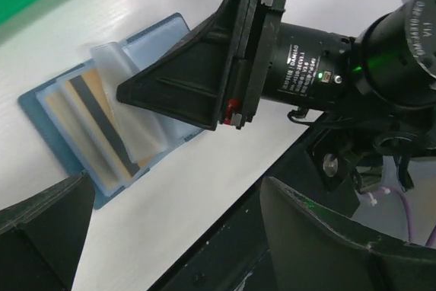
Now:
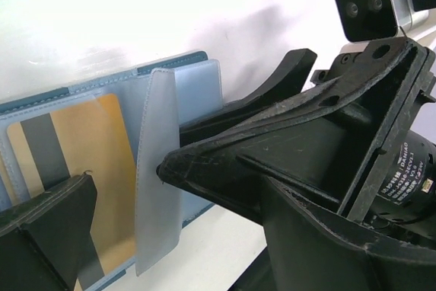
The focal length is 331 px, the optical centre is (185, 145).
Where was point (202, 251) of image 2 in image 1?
[218, 159]
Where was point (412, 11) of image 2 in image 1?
out of view
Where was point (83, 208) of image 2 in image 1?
on the gripper
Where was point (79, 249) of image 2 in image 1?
on the gripper
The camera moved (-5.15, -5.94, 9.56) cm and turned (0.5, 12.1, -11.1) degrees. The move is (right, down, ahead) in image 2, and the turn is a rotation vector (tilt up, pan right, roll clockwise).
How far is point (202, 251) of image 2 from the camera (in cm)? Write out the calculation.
In image 1: (218, 159)
Lens distortion: small
Corrected for the turn = (218, 159) rotated by (-0.5, -12.1, 11.1) degrees = (145, 161)
Shift in y = 161 - 251 = -90 px
Pixels from centre = 161 - 145 = 16 px
Depth = (focal length * move down - pixels from centre * move ahead) / shift = (331 * (-5.94) - 16 * 9.56) / (-90) = (-1966.14 - 152.96) / (-90) = -2119.1 / (-90) = 23.5 cm
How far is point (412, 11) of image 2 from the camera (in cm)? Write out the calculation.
In image 1: out of view, so can't triangulate
Depth: about 17.6 cm
